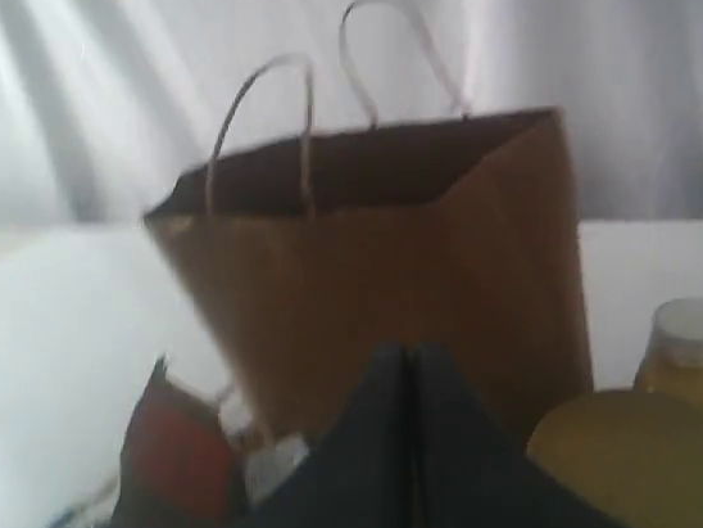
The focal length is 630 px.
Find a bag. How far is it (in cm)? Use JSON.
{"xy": [385, 276], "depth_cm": 34.7}
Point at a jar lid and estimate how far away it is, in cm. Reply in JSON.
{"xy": [648, 468], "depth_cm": 27.2}
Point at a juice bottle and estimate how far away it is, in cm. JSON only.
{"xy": [695, 344], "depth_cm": 33.9}
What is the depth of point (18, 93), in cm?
119.6
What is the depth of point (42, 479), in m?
0.545
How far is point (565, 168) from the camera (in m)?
0.401
